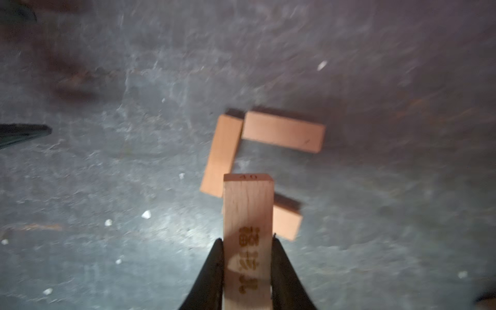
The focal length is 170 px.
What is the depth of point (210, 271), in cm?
7.1
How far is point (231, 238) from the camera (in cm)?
8.5
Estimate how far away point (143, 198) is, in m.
0.200
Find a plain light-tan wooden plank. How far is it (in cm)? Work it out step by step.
Location: (248, 190)
Opposite edges: (223, 241), (271, 241)
Apparent size = 271 - 223 = 48 px
True size ~ 2.4 cm
Distance = focal length * true size / apparent size = 170 * 2.4 / 48 = 8.5 cm
